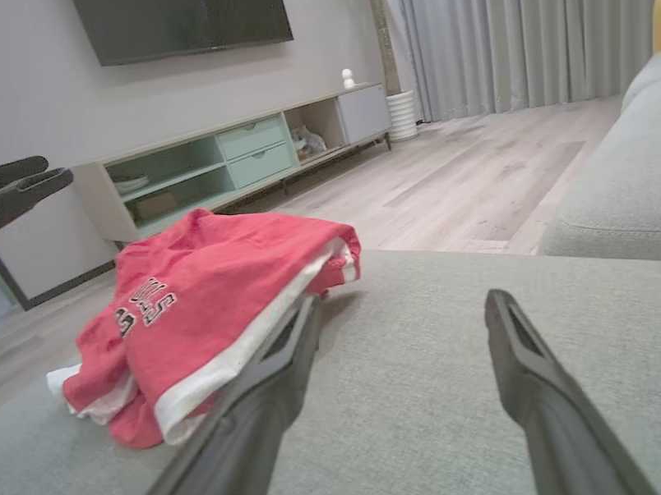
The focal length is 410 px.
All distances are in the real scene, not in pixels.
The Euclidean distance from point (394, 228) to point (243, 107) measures one hundred forty-nine centimetres.
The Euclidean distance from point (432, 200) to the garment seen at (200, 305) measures one hundred fifty-seven centimetres.
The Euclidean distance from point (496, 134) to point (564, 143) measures sixty-eight centimetres.
